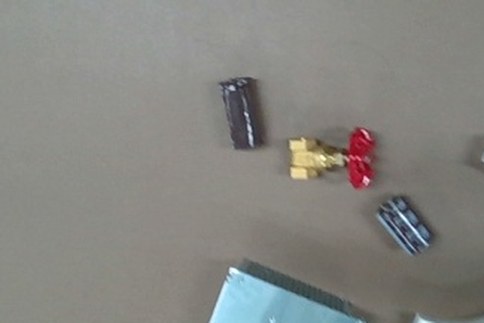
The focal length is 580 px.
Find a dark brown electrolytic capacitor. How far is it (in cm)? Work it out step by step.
Pixel: (239, 91)
Endpoints: (236, 77), (248, 148)
Size in pixels = sqrt((248 - 236)^2 + (148 - 77)^2) = 72 px
Real size: about 6.2 cm
Distance from the camera = focal length * real size / size in pixels = 580 * 6.2 / 72 = 49.9 cm
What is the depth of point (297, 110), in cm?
52.2
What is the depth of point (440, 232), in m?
0.52
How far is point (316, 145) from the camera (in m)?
0.51
